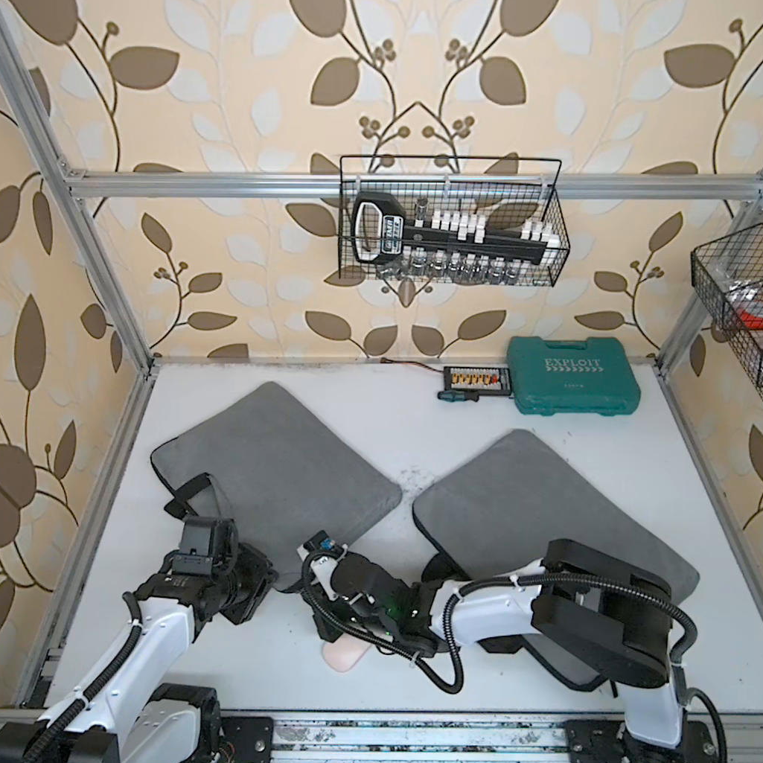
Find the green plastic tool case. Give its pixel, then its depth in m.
(595, 377), 1.143 m
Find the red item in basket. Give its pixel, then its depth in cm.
(754, 314), 82.3 cm
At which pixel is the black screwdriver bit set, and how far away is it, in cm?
(461, 383), 117.3 cm
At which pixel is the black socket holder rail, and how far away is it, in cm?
(380, 234), 86.8 cm
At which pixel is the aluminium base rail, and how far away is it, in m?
(347, 753), 0.762 m
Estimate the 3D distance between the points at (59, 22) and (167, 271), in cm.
41.7
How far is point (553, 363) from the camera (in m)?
1.163
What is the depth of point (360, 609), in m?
0.691
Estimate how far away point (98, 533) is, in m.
0.982
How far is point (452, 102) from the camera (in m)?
0.852
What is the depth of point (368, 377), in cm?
122.0
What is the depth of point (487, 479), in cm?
101.4
